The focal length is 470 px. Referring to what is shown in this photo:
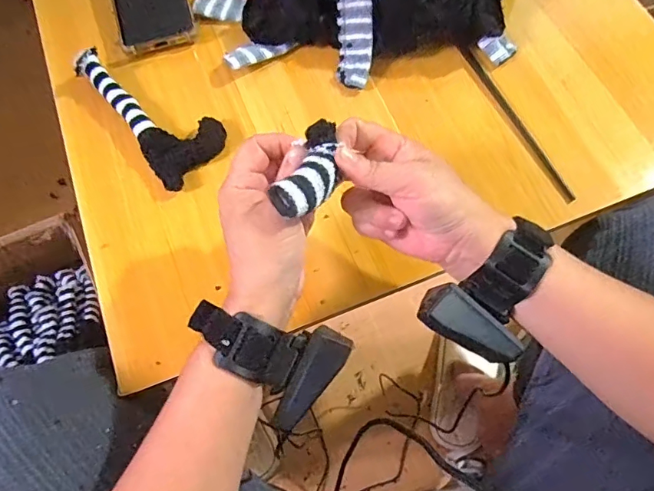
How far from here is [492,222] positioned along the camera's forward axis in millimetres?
314

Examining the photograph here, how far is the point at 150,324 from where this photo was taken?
377 millimetres

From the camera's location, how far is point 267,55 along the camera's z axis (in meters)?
0.46

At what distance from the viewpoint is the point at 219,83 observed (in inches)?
18.15

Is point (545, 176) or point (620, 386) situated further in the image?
point (545, 176)

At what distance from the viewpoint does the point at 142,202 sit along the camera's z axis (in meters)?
0.42

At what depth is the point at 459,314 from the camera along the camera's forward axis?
317mm

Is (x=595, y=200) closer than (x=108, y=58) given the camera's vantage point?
Yes

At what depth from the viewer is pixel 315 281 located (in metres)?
0.39

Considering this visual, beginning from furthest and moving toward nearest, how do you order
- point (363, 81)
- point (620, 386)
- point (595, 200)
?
point (363, 81), point (595, 200), point (620, 386)

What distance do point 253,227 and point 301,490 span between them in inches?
24.76

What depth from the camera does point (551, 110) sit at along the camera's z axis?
17.58 inches

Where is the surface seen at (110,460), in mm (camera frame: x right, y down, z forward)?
(-147, 146, 318)

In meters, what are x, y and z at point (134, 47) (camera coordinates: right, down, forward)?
(-0.188, -0.194, 0.458)

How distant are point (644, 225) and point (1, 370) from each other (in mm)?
502

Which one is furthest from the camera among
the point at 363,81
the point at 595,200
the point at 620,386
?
the point at 363,81

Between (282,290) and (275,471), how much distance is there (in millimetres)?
580

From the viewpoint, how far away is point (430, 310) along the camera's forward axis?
31.7cm

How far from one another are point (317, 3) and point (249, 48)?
0.08 m

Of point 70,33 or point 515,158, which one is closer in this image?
point 515,158

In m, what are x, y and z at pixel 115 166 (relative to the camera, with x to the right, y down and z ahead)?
(-0.193, -0.073, 0.430)

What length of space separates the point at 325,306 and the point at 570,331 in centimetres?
17.9

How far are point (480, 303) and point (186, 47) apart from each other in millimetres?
373
